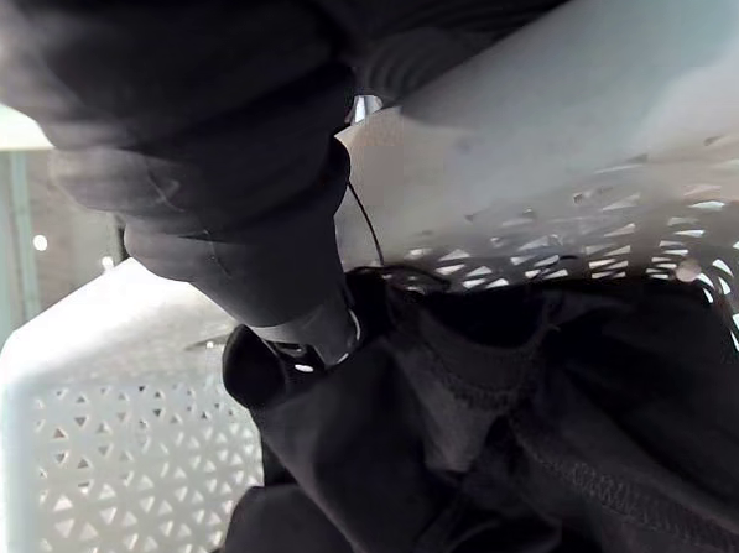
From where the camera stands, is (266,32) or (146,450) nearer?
(266,32)

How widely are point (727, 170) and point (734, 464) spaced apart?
0.323 ft

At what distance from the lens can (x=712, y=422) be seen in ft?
0.410

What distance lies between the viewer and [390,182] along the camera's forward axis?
0.267ft

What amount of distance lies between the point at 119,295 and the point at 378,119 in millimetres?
87

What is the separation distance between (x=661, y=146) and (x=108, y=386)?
21.6 cm

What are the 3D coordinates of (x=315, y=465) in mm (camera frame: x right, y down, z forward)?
(-16, 57, 108)

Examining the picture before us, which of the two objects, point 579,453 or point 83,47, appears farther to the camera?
point 579,453

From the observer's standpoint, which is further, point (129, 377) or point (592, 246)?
point (129, 377)

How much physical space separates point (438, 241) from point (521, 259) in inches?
1.39

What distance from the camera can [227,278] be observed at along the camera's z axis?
63mm

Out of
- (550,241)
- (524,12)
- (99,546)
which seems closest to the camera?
(524,12)

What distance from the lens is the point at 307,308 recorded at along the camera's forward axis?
76 millimetres

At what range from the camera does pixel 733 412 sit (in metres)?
0.125

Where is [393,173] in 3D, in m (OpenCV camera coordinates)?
(0.005, -0.022, 0.081)

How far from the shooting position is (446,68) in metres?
0.077

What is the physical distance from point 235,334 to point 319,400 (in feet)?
0.100

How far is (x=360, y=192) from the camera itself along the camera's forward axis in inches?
3.31

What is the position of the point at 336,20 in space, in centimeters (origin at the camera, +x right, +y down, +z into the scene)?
(-0.4, -3.2, 4.9)

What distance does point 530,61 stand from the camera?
0.068 metres

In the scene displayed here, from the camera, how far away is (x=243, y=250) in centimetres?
6.0

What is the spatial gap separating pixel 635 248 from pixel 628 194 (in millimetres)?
46

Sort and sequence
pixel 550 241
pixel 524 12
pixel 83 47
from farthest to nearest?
pixel 550 241
pixel 524 12
pixel 83 47
